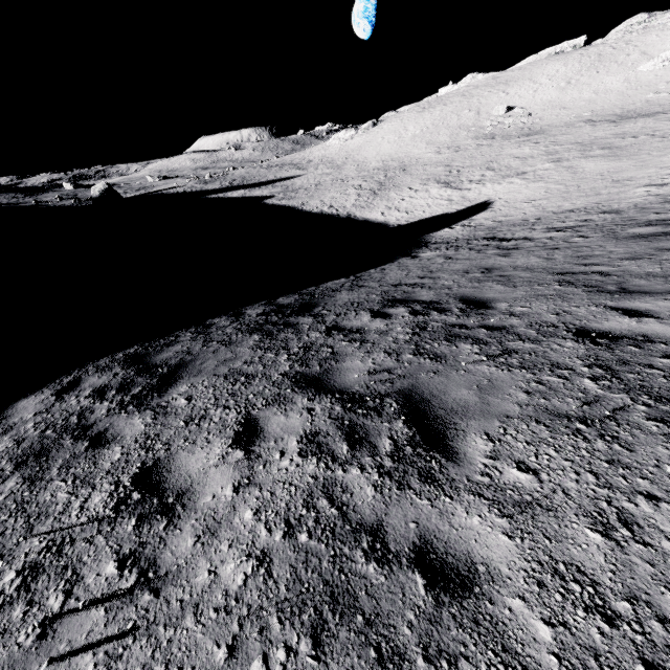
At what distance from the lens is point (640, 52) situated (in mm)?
50625

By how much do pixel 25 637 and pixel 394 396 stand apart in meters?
3.49

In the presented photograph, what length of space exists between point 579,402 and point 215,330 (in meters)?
7.04

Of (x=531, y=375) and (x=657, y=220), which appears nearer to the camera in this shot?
(x=531, y=375)

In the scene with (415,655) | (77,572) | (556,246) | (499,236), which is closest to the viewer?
(415,655)

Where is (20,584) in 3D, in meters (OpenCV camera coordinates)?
(-2.41, 1.91, 2.57)

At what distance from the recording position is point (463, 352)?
15.7 feet

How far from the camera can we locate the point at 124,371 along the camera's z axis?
6.07 m

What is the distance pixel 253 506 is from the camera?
285 cm

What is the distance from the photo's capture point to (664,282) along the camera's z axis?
242 inches

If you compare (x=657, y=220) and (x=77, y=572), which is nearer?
(x=77, y=572)

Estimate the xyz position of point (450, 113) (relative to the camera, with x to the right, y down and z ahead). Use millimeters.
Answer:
(21334, -40834, 61781)

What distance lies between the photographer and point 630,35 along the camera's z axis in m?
56.2

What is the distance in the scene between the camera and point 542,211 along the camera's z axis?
21.8 metres

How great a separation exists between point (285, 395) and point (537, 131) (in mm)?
57805

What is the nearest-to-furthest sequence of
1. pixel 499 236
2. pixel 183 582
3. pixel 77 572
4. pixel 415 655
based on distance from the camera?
1. pixel 415 655
2. pixel 183 582
3. pixel 77 572
4. pixel 499 236

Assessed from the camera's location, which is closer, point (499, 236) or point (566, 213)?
point (499, 236)

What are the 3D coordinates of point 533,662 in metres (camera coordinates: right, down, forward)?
(1.03, 1.69, 1.73)

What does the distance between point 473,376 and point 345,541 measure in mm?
2536

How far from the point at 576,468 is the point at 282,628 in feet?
7.92

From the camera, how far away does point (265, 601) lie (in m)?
2.16

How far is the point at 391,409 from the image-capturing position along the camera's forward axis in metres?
3.70

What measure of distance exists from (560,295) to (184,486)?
6.87m
